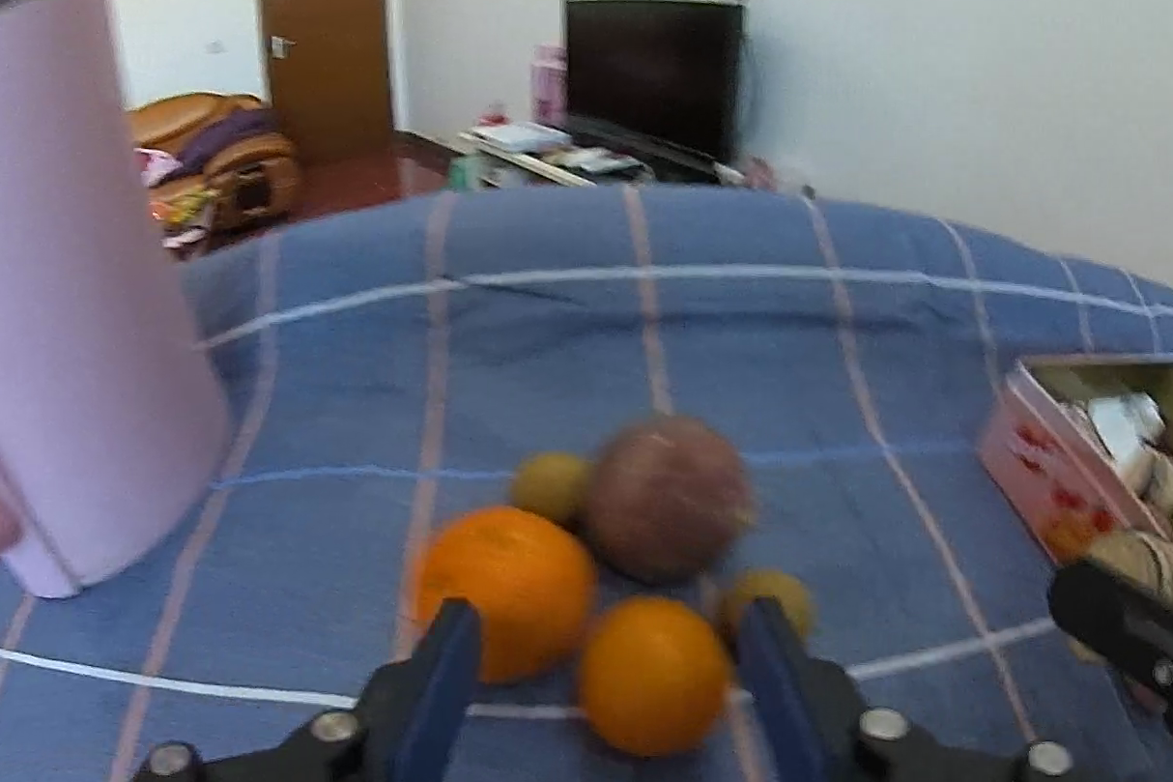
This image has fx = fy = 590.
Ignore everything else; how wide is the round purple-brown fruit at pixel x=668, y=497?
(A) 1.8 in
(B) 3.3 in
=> (A)
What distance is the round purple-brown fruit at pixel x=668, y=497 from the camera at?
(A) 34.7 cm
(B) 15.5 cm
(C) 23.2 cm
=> (B)
